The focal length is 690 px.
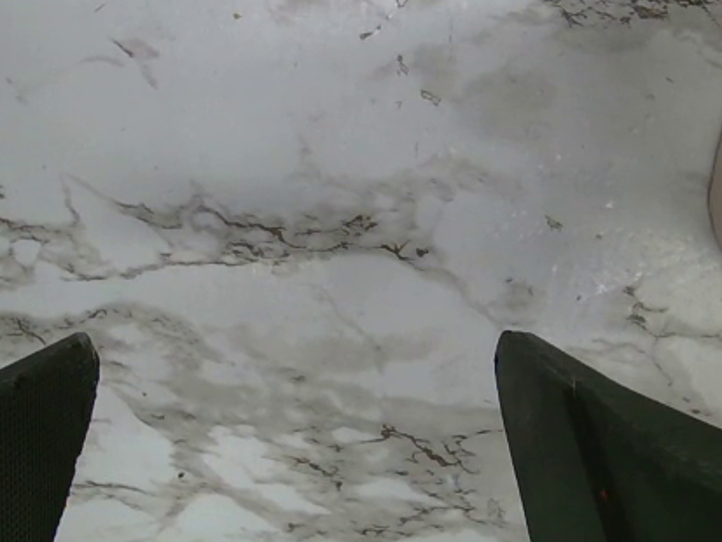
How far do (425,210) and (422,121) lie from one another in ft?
0.090

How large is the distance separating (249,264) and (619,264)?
117mm

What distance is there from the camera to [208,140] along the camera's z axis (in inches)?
8.28

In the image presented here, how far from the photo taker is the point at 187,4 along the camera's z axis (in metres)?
0.198

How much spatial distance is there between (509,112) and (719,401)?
11.8 centimetres

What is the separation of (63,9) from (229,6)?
0.168 feet

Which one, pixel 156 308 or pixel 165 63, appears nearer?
pixel 165 63

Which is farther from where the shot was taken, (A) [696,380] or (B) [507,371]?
(A) [696,380]

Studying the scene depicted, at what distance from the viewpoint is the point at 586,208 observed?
21.1 centimetres

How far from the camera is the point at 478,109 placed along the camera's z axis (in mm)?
203

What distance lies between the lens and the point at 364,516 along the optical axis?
0.251m

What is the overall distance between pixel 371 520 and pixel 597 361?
99mm

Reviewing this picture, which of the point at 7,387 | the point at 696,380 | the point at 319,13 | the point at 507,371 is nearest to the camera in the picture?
the point at 7,387

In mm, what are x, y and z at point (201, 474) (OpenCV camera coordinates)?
(-59, 75, 250)

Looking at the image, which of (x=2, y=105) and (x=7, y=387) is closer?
(x=7, y=387)

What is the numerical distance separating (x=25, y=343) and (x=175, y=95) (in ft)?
0.346

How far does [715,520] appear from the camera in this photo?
0.070 meters

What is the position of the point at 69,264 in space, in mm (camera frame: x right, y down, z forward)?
(-98, -2, 226)

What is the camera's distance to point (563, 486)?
112mm

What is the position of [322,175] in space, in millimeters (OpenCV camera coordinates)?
(-12, -29, 212)

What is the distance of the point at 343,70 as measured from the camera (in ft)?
0.661

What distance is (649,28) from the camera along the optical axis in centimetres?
19.3

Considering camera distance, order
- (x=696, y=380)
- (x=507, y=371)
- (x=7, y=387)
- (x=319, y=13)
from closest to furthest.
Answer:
(x=7, y=387), (x=507, y=371), (x=319, y=13), (x=696, y=380)
